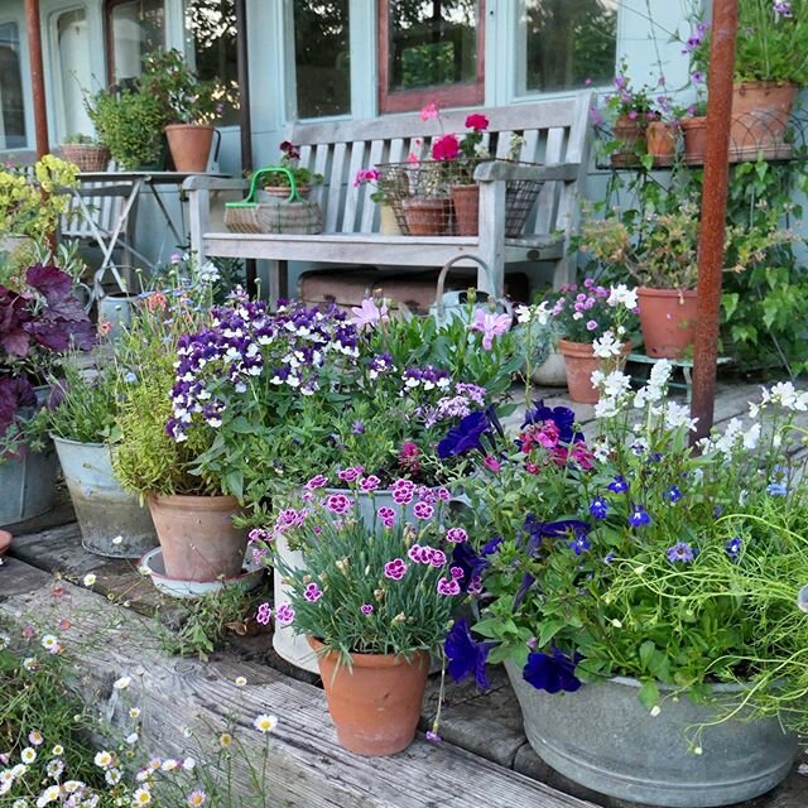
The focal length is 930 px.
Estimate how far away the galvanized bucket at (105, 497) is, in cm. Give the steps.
Edges: (91, 443), (125, 559)
True size ≈ 26.9 cm
Size in pixels = √((125 − 91)² + (559 − 443)²) = 121 px
Distance from the camera = focal length × true size / size in pixels = 930 × 26.9 / 121 = 206.8 cm
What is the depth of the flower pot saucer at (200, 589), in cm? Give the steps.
Edges: (138, 567), (260, 580)
True size ≈ 23.8 cm
Size in pixels = √((260 − 138)² + (580 − 567)²) = 123 px
Distance from the camera = focal length × true size / size in pixels = 930 × 23.8 / 123 = 180.0 cm
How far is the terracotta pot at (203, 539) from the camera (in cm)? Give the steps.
Edges: (157, 537), (247, 537)
True size ≈ 17.3 cm
Size in pixels = 247 − 157 = 90 px
Distance from the camera = focal length × true size / size in pixels = 930 × 17.3 / 90 = 178.8 cm
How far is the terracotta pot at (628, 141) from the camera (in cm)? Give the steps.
Edges: (626, 115), (626, 166)
True size ≈ 19.6 cm
Size in pixels = 166 − 115 = 51 px
Distance from the camera = focal length × true size / size in pixels = 930 × 19.6 / 51 = 357.4 cm
